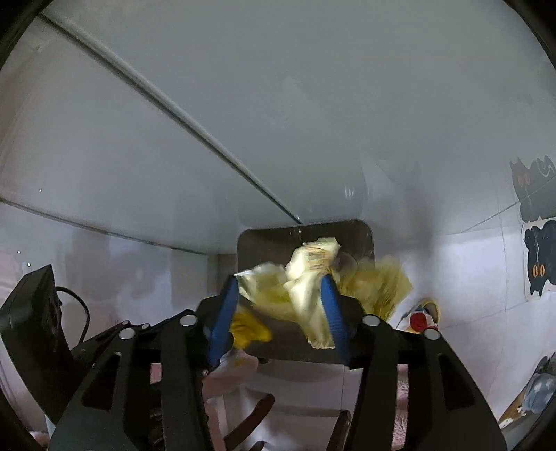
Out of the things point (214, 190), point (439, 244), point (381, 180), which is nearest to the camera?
point (381, 180)

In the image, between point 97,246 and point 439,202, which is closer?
point 439,202

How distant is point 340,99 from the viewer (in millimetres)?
78

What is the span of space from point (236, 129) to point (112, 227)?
0.349 metres

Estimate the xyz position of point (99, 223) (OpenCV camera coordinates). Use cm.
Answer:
(-31.2, -0.7, 27.8)

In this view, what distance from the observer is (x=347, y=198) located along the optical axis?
196 mm

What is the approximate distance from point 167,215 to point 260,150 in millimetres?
186

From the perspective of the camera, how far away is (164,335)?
0.063 meters

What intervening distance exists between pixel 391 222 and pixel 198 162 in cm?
27.3

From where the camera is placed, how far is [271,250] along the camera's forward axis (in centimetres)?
30.0

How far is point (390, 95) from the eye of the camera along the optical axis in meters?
0.069

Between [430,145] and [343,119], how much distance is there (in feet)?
0.206

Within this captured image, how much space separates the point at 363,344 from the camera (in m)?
0.068

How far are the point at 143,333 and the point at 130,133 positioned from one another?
0.334 ft

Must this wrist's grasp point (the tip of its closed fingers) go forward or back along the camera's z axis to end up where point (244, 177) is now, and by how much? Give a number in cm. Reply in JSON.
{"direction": "forward", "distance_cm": 2.5}

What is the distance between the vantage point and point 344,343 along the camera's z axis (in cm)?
7.3

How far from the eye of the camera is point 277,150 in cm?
12.0

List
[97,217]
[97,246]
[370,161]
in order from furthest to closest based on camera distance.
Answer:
[97,246] → [97,217] → [370,161]

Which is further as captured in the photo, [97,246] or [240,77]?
[97,246]

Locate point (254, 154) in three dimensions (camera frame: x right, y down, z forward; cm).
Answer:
(-1.4, -4.5, 12.4)

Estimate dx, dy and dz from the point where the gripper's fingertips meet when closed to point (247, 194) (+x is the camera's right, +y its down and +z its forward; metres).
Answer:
(-0.028, -0.066, 0.061)

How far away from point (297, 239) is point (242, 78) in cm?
23.5

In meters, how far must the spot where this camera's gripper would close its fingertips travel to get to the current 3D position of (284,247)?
0.164

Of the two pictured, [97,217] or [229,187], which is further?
[97,217]

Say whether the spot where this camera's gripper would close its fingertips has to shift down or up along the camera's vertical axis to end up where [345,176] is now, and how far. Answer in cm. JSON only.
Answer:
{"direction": "up", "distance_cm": 7.5}

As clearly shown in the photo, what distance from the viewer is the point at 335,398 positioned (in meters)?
0.501

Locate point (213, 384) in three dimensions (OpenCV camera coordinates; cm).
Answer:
(-13.9, 34.0, 35.8)
